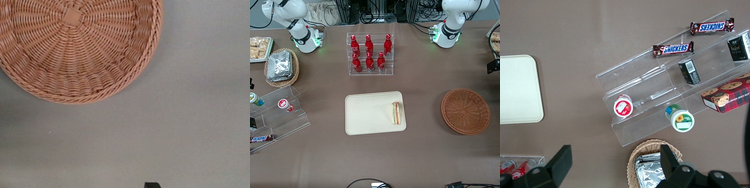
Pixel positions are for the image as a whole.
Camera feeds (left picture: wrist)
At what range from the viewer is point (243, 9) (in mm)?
546

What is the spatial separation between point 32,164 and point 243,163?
1.454 feet

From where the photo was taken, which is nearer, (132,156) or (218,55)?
(218,55)

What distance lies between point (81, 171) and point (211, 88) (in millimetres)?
313

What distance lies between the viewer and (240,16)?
54.9 centimetres

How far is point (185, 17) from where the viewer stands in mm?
540

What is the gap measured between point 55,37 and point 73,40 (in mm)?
32

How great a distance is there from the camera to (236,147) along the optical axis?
2.094 feet

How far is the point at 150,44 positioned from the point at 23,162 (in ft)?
1.191

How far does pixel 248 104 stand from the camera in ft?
1.997

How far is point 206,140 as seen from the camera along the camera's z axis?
0.627 m

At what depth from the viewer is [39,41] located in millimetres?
513

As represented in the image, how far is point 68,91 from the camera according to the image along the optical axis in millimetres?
522

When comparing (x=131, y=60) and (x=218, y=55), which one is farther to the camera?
(x=218, y=55)

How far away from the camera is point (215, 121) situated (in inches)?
24.20

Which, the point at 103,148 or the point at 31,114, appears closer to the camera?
the point at 31,114

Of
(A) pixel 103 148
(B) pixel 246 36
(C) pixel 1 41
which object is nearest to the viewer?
(C) pixel 1 41

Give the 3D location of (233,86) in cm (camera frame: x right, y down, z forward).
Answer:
(20.3, -1.5, 59.2)

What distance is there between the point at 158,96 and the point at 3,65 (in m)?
0.294

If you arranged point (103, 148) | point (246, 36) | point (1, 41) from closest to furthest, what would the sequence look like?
point (1, 41), point (246, 36), point (103, 148)

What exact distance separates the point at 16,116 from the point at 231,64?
42.4cm

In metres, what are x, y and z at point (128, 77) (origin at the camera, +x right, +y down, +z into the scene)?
(0.004, -0.028, 0.507)

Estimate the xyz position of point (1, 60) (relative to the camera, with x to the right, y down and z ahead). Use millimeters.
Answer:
(-213, -57, 480)
